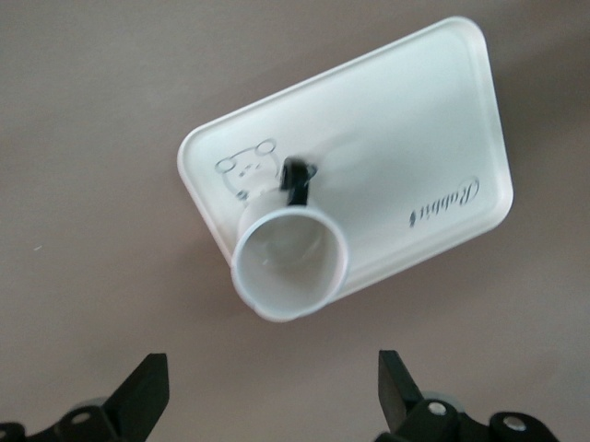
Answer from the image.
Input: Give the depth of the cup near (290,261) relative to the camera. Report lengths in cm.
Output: 37.6 cm
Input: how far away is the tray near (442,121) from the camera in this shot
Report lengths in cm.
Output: 35.6 cm
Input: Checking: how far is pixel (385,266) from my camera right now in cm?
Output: 39.6 cm
